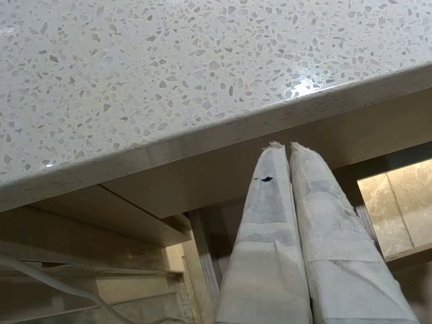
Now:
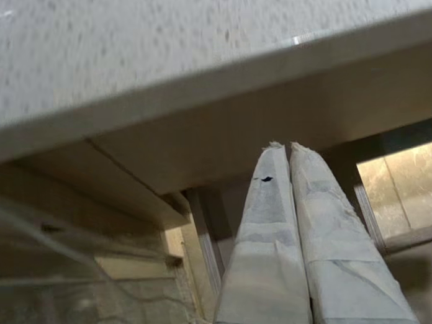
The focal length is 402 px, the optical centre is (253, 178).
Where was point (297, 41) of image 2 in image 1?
[301, 96]
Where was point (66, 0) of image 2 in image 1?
[67, 52]
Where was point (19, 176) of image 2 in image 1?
[20, 215]
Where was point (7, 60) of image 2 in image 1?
[8, 115]
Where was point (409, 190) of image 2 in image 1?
[411, 204]
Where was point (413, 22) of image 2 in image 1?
[419, 74]
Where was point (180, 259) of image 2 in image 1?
[180, 274]
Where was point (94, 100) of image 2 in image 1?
[96, 158]
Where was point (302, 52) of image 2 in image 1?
[307, 104]
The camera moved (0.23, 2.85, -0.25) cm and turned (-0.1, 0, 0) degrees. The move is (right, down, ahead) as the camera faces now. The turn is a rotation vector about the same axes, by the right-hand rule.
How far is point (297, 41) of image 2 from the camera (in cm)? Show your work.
In image 1: (301, 96)
Lens distortion: small
Corrected for the turn = (301, 96) rotated by (0.1, 0, 0) degrees = (301, 95)
Disparity in y = 95 − 41 = 54 px
Pixels from centre = 95 − 178 = -83 px
Depth = (focal length × move down − pixels from centre × move ahead) ÷ disparity = (402 × 2.85 − (-83) × (-0.25)) ÷ 54 = (1145.7 − 20.75) ÷ 54 = 1124.95 ÷ 54 = 20.8 cm
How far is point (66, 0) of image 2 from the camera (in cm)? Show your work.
In image 1: (67, 52)
Lens distortion: small
Corrected for the turn = (67, 52) rotated by (0.1, 0, 0) degrees = (67, 51)
Disparity in y = 51 − 0 = 51 px
Pixels from centre = 51 − 178 = -127 px
Depth = (focal length × move down − pixels from centre × move ahead) ÷ disparity = (402 × 2.85 − (-127) × (-0.25)) ÷ 51 = (1145.7 − 31.75) ÷ 51 = 1113.95 ÷ 51 = 21.8 cm
